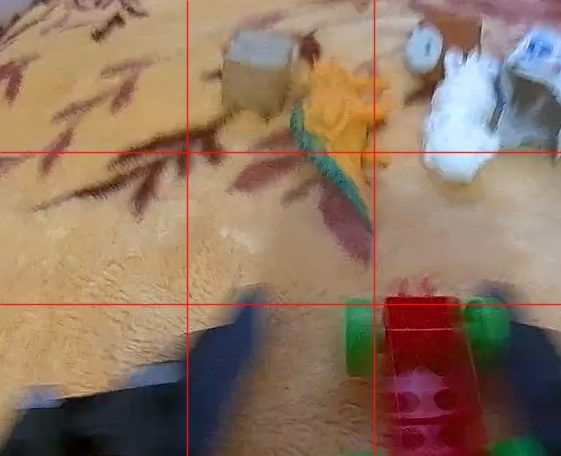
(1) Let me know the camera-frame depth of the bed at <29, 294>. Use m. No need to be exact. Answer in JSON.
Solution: {"estimate_m": 0.14}
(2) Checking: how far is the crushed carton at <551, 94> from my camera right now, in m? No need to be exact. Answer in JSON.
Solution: {"estimate_m": 0.18}
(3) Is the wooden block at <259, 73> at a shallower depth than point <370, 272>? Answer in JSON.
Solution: {"estimate": false}
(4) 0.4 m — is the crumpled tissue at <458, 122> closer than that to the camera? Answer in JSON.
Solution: {"estimate": true}
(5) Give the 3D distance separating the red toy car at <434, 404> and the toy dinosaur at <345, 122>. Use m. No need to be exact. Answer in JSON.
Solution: {"estimate_m": 0.14}
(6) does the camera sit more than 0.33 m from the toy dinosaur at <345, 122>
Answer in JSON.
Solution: {"estimate": false}
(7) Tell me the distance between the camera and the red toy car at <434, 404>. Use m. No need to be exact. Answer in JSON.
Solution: {"estimate_m": 0.09}
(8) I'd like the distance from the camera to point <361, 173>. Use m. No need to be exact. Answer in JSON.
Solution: {"estimate_m": 0.19}
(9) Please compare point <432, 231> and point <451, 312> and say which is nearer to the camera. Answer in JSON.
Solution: {"estimate": "point <451, 312>"}
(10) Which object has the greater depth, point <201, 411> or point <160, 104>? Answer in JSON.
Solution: {"estimate": "point <160, 104>"}
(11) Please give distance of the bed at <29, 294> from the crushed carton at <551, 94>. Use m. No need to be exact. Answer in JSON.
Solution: {"estimate_m": 0.26}
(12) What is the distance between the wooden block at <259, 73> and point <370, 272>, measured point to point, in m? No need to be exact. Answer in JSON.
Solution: {"estimate_m": 0.13}
